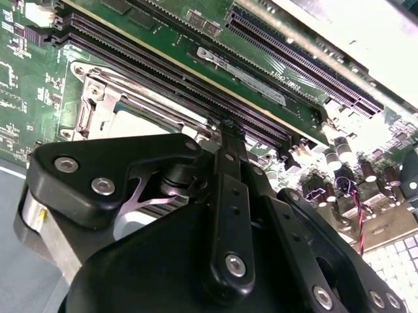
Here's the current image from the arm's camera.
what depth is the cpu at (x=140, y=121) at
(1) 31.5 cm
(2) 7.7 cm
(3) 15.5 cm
3
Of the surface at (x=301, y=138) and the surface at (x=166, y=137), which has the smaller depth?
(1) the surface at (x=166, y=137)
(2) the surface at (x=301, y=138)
1
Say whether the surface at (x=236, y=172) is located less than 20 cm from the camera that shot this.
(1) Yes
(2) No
1
